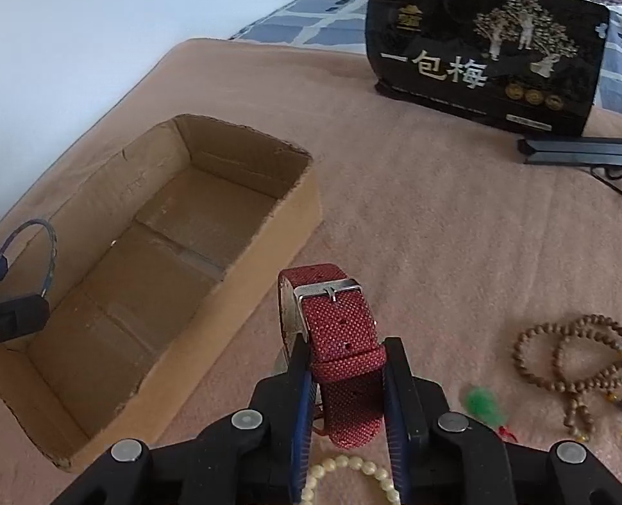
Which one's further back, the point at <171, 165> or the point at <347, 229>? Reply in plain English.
Between the point at <347, 229> and the point at <171, 165>, the one that lies farther from the camera is the point at <171, 165>.
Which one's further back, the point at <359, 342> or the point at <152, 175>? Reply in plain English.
Between the point at <152, 175> and the point at <359, 342>, the one that lies farther from the camera is the point at <152, 175>.
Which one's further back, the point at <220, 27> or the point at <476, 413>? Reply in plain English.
Between the point at <476, 413> and the point at <220, 27>, the one that lies farther from the camera is the point at <220, 27>.
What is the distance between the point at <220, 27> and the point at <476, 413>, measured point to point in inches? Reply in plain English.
The real-world distance between the point at <220, 27> and the point at <476, 413> is approximately 27.4 inches.
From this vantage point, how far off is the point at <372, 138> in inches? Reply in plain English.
From the lens, the point at <372, 138> is about 14.3 inches away.
